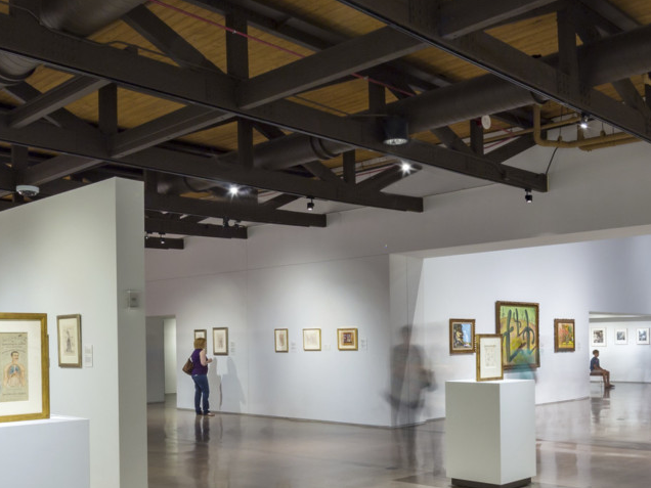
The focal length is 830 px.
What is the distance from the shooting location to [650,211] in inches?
412

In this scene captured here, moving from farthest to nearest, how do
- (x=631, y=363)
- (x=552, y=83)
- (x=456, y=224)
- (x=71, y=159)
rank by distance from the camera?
1. (x=631, y=363)
2. (x=456, y=224)
3. (x=71, y=159)
4. (x=552, y=83)

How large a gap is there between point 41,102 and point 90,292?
7.08 feet

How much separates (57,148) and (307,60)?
3557 millimetres

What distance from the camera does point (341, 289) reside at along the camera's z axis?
15.1 meters

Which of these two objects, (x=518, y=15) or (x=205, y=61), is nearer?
(x=518, y=15)

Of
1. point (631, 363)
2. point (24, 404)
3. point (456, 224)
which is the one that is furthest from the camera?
point (631, 363)

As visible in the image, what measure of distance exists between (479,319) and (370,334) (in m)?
2.68

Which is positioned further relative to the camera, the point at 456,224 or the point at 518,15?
the point at 456,224

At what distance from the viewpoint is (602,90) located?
9.45 m

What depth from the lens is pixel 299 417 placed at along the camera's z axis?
52.3 feet

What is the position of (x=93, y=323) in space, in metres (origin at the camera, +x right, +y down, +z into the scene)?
(-2.40, 0.83, 8.75)

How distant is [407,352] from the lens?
14.5 m

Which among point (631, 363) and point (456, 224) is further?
point (631, 363)

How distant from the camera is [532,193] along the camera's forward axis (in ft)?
38.4

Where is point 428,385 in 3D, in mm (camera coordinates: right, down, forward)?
(1864, 2530, 14812)

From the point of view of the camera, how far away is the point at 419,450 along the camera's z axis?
1150 cm

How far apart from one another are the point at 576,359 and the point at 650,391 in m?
4.30

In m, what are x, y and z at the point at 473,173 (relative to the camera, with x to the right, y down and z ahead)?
(1.87, -0.89, 10.31)

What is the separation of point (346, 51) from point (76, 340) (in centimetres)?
463

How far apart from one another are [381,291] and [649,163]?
538cm

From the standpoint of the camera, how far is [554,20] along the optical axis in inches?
285

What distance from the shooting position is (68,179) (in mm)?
14028
